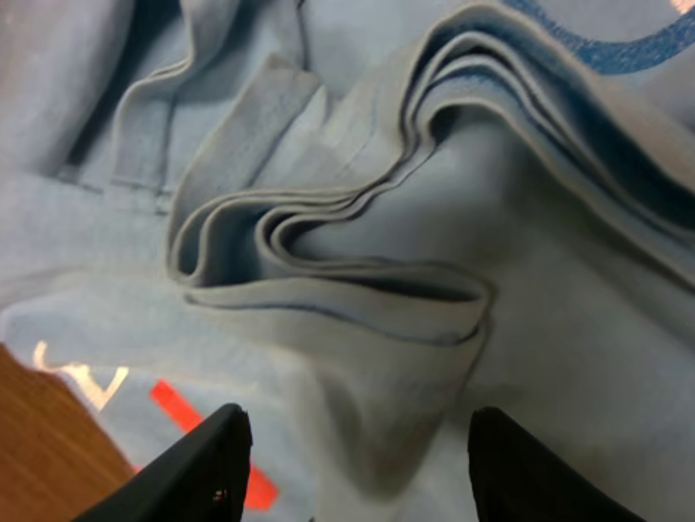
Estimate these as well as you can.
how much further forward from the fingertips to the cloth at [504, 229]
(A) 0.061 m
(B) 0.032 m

B

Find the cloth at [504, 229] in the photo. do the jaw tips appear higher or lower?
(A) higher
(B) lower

B

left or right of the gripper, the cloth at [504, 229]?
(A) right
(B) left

A

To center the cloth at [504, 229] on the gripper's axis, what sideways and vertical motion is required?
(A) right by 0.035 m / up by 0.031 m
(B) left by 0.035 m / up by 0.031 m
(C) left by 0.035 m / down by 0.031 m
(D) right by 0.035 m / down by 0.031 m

A

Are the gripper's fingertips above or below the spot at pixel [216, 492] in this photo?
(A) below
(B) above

B

